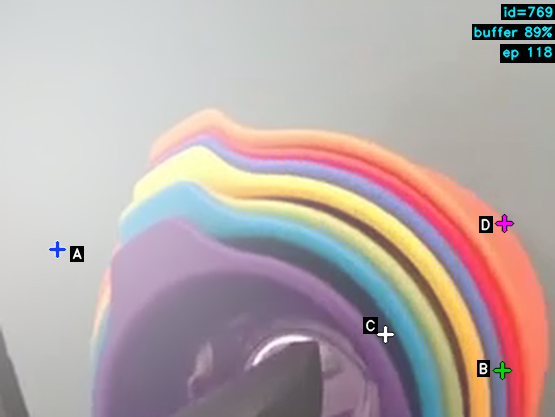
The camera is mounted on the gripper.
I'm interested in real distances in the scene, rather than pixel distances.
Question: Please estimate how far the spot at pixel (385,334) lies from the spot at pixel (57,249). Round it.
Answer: approx. 5 inches

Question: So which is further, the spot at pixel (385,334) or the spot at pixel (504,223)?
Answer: the spot at pixel (504,223)

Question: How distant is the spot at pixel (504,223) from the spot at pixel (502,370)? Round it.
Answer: approx. 2 inches

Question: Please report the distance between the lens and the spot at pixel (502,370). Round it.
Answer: approx. 4 inches

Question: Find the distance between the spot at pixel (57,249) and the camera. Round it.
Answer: approx. 9 inches

